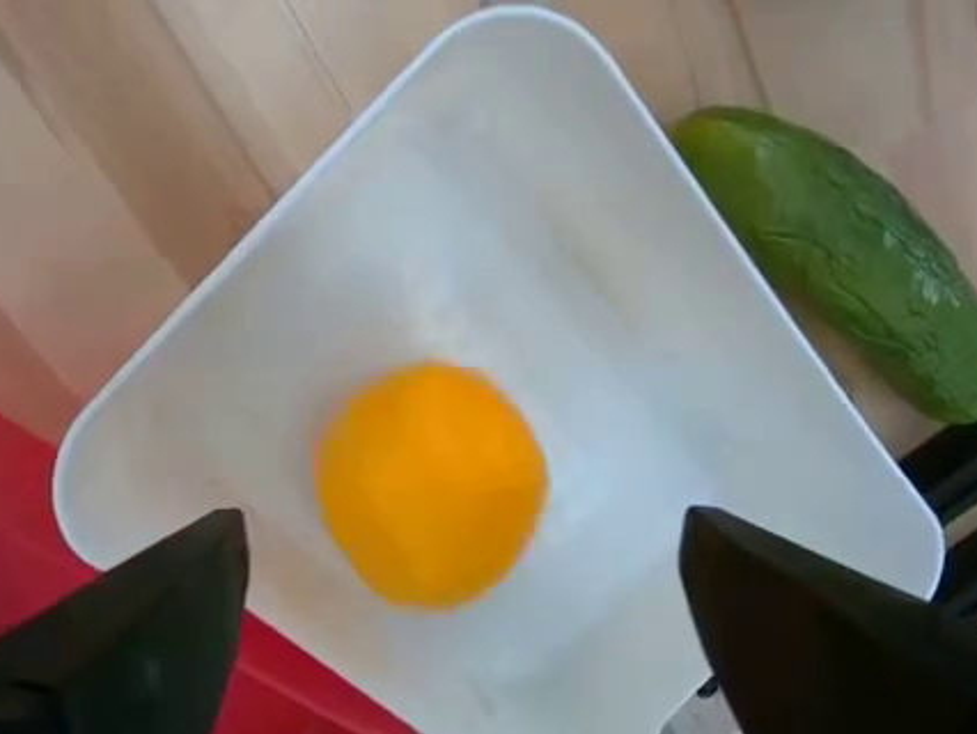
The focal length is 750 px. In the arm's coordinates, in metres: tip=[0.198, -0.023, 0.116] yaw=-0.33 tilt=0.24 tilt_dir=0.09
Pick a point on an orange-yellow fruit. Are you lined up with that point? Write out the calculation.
Orange-yellow fruit: at (430, 462)
Spot straight below the gripper: (344, 374)
Error right in the picture ~ 0.018 m
Error up in the picture ~ -0.018 m
Picture right, in the arm's axes = (cos(yaw), sin(yaw)) = (cos(-0.33), sin(-0.33)) = (0.946, -0.324)
Picture up, in the arm's axes = (-sin(yaw), cos(yaw)) = (0.324, 0.946)
Move = error right * picture right + error up * picture up = 0.018 * (0.946, -0.324) + (-0.018) * (0.324, 0.946) = (0.011, -0.023) m
Goal = tip + move = (0.198, -0.023) + (0.011, -0.023) = (0.209, -0.046) m
Length of the move = sqrt(0.011**2 + (-0.023)**2) = 0.025 m
Lined up (within 0.02 m)? 0.025 >= 0.02, so no
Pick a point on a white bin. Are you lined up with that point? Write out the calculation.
White bin: at (496, 239)
Spot straight below the gripper: (344, 374)
Error right in the picture ~ 0.047 m
Error up in the picture ~ 0.039 m
Picture right, in the arm's axes = (cos(yaw), sin(yaw)) = (cos(-0.33), sin(-0.33)) = (0.946, -0.324)
Picture up, in the arm's axes = (-sin(yaw), cos(yaw)) = (0.324, 0.946)
Move = error right * picture right + error up * picture up = 0.047 * (0.946, -0.324) + 0.039 * (0.324, 0.946) = (0.057, 0.022) m
Goal = tip + move = (0.198, -0.023) + (0.057, 0.022) = (0.255, -0.001) m
Length of the move = sqrt(0.057**2 + 0.022**2) = 0.061 m
Lined up (within 0.02 m)? 0.061 >= 0.02, so no
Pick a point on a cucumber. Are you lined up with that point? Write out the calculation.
Cucumber: at (838, 239)
Spot straight below the gripper: (344, 374)
Error right in the picture ~ 0.140 m
Error up in the picture ~ 0.041 m
Picture right, in the arm's axes = (cos(yaw), sin(yaw)) = (cos(-0.33), sin(-0.33)) = (0.946, -0.324)
Picture up, in the arm's axes = (-sin(yaw), cos(yaw)) = (0.324, 0.946)
Move = error right * picture right + error up * picture up = 0.140 * (0.946, -0.324) + 0.041 * (0.324, 0.946) = (0.146, -0.007) m
Goal = tip + move = (0.198, -0.023) + (0.146, -0.007) = (0.344, -0.030) m
Length of the move = sqrt(0.146**2 + (-0.007)**2) = 0.146 m
Lined up (within 0.02 m)? 0.146 >= 0.02, so no
